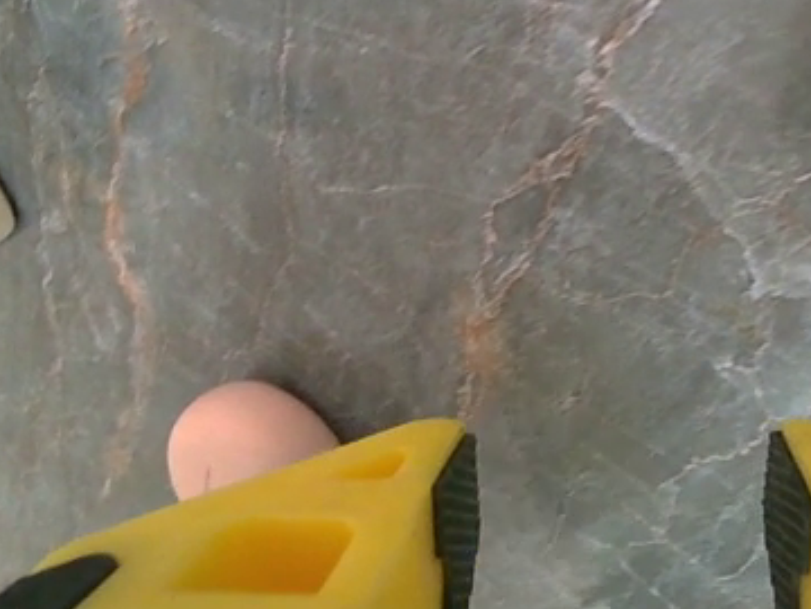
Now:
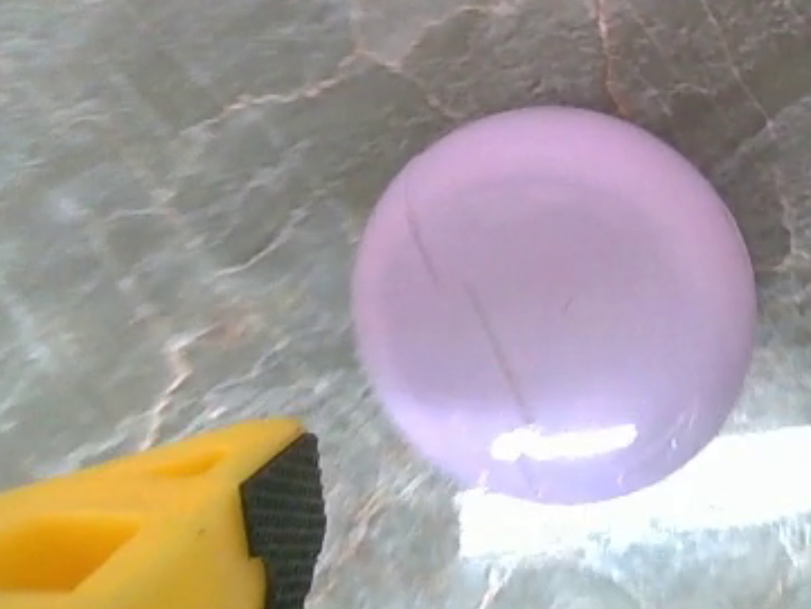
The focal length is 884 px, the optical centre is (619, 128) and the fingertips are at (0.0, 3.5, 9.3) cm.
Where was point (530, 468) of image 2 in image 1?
out of view
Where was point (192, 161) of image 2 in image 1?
[673, 505]
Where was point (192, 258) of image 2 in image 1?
[696, 571]
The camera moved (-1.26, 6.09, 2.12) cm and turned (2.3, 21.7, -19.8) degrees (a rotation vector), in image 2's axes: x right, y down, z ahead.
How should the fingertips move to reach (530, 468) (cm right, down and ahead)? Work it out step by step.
Same point in image 1: out of view, so can't triangulate
Estimated depth ≈ 10.6 cm
Right of the camera = (x − centre x) × depth / focal length = (530 − 619) × 10.6 / 884 = -1.1 cm
Down from the camera = (y − centre y) × depth / focal length = (468 − 128) × 10.6 / 884 = 4.1 cm
From the fingertips = (right, down, depth) − fingertips = (-1.1, 4.1, 10.6) − (0.0, 3.5, 9.3) = (-1.1, 0.6, 1.3) cm
Would closing now pinch that exact spot? maybe
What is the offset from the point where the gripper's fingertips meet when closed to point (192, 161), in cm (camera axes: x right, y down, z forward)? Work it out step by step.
Same point in image 1: (673, 505)
Lens distortion: small
Corrected for the turn = (673, 505) rotated by (-2.3, -21.7, 19.8) degrees = (177, 514)
Disparity in y = 514 − 161 = 353 px
Pixels from centre = 514 − 128 = 386 px
Depth = (focal length × move down − pixels from centre × move ahead) / disparity = (884 × 6.09 − 386 × 2.12) / 353 = (5383.56 − 818.32) / 353 = 4565.24 / 353 = 12.9 cm
Right of the camera = (x − centre x) × depth / focal length = (192 − 619) × 12.9 / 884 = -6.2 cm
Down from the camera = (y − centre y) × depth / focal length = (161 − 128) × 12.9 / 884 = 0.5 cm
From the fingertips = (right, down, depth) − fingertips = (-6.2, 0.5, 12.9) − (0.0, 3.5, 9.3) = (-6.2, -3.0, 3.6) cm
Would closing now pinch that exact spot? no
